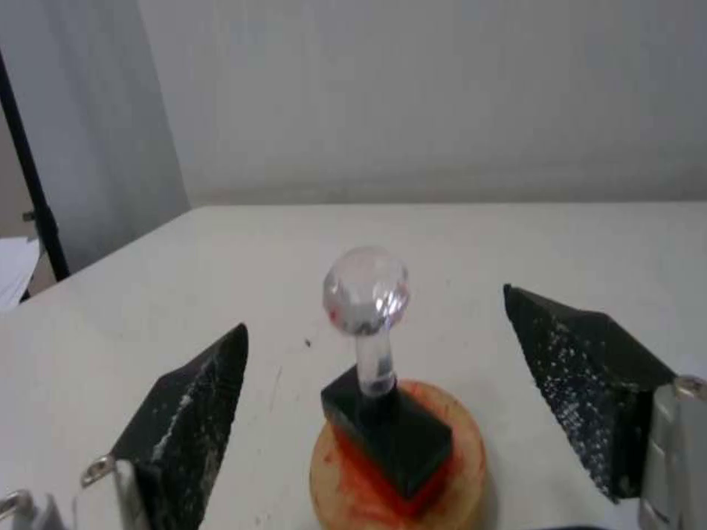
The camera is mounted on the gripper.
true distance the spot at (486, 409) to the spot at (270, 474):
11 cm.
measured depth of the spot at (271, 386):
21 cm.
3D distance between the spot at (271, 386) and the spot at (508, 502):
13 cm.
range to the spot at (486, 409):
17 cm.
depth of the spot at (471, 383):
19 cm.
the spot at (508, 502) depth value:
14 cm.
the spot at (509, 136) range from camera:
33 cm.
est. distance the spot at (471, 383) to the spot at (485, 401):
1 cm.
